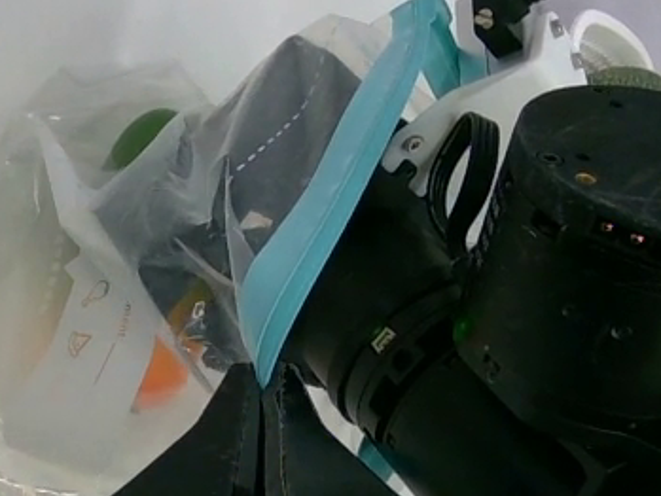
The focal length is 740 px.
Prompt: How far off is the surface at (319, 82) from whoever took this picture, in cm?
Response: Roughly 20.7 centimeters from the viewpoint.

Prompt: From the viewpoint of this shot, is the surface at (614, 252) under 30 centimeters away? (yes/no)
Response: yes

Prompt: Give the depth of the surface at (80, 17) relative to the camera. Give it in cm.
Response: The camera is 32.3 centimeters from the surface at (80, 17).

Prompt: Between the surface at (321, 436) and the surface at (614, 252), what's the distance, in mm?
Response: Around 60 millimeters, point to point.

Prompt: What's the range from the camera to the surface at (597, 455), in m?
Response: It's roughly 0.153 meters from the lens.

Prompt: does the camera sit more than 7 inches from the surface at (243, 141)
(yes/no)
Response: yes

